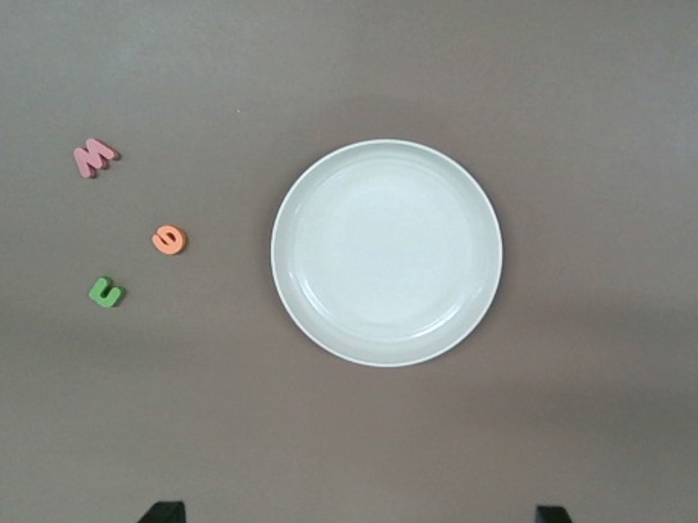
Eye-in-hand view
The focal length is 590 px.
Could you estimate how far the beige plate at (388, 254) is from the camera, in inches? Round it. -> around 21 inches
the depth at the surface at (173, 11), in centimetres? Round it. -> around 52 centimetres
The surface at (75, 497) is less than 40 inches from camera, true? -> yes
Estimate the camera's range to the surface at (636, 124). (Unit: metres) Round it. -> around 0.49 metres
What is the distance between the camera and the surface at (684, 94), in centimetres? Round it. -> around 48 centimetres
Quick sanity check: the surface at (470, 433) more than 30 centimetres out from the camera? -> yes
